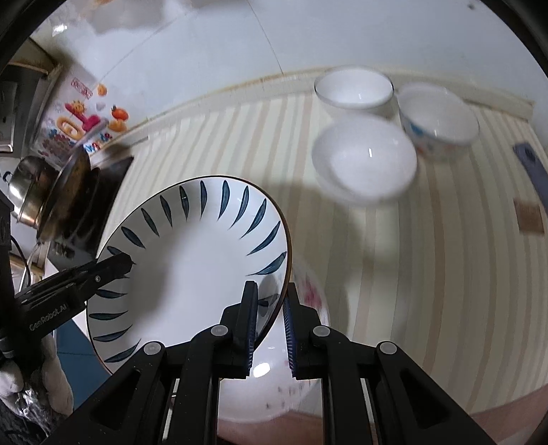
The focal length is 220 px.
So how far away from us is the spot at (439, 269) in this picture?
18.0 centimeters.
closer to camera: the spot at (369, 323) or the spot at (94, 283)?
The spot at (94, 283).
Which is closer to where the photo was taken from, the spot at (180, 211) or the spot at (291, 311)?
The spot at (291, 311).
Which is at a greater distance from the camera, the spot at (360, 225) or the spot at (236, 201)?
The spot at (360, 225).
Find the real distance, not the image one, between the spot at (439, 269) and the spot at (360, 225).
10.4 centimeters.
